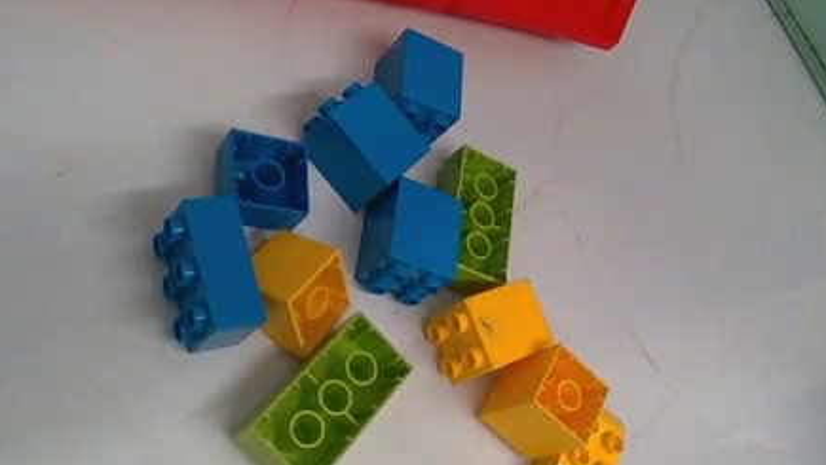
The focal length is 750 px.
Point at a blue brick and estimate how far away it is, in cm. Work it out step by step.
Location: (200, 243)
Opposite edges: (189, 199), (225, 345)
Size in pixels = √((225 − 189)² + (345 − 199)²) = 150 px
Actual size ≈ 5.2 cm
Distance from the camera = focal length × actual size / size in pixels = 750 × 5.2 / 150 = 26.0 cm
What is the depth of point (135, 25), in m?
0.301
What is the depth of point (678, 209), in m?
0.467
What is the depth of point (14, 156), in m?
0.258
